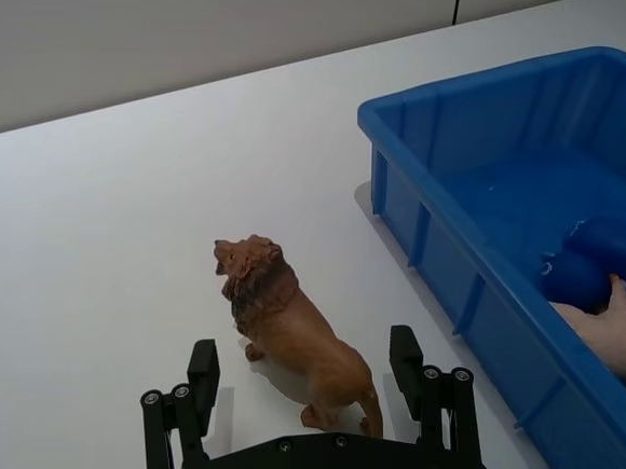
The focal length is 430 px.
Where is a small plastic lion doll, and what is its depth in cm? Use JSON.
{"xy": [288, 340], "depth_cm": 15.6}
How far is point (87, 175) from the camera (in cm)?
32.0
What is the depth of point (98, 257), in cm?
26.3
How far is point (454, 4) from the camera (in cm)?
48.1
